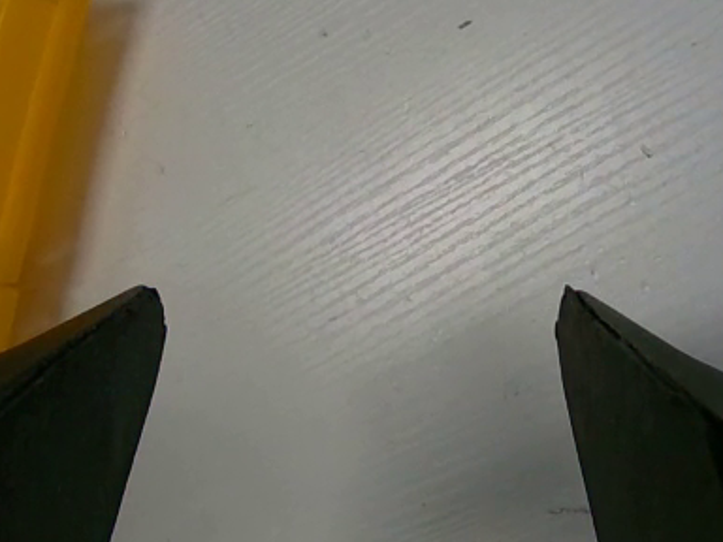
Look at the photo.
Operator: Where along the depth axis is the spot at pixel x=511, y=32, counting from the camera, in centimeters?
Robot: 23.8 cm.
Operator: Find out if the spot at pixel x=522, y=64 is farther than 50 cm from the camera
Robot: No.
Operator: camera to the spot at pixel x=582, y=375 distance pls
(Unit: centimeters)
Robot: 13.3 cm.
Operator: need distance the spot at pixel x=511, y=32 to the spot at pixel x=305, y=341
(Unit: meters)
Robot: 0.126 m.
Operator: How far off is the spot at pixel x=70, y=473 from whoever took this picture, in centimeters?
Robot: 11.2 cm.
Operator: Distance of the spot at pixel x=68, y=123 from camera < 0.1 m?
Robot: No.
